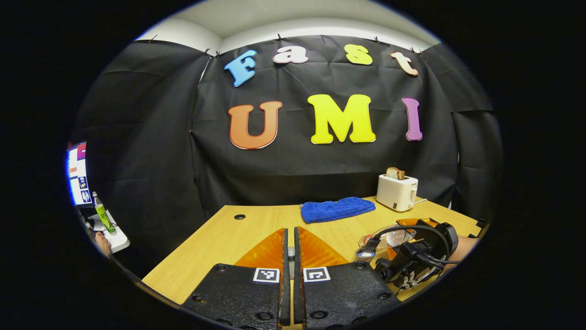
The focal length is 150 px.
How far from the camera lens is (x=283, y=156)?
708mm

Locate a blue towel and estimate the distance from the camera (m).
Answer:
(336, 209), 0.584 m

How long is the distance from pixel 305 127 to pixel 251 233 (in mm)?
592

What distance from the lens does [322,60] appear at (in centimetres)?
67.3

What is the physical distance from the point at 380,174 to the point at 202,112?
1.116m

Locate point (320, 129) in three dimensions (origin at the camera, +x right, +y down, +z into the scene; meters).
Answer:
(0.146, -0.215, 0.692)

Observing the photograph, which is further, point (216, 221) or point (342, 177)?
point (342, 177)

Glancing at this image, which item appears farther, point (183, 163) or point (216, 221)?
point (183, 163)

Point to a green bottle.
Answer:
(104,215)

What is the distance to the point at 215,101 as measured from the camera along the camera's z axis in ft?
2.414

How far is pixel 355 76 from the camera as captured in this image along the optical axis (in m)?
0.668

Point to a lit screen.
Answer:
[77,173]

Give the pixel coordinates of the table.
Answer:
(229,233)

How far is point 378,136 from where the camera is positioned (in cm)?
66.0

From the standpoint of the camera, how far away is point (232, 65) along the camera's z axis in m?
0.740

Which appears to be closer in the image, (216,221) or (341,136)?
(216,221)

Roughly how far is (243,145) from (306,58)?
2.402 ft

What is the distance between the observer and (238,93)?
74.9cm

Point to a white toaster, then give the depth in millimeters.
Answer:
(396, 191), 511 millimeters

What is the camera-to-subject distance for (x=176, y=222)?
0.558 m

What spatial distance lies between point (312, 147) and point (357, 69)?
0.687 meters

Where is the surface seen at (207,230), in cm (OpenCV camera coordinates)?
(-32.0, 27.3, 44.6)
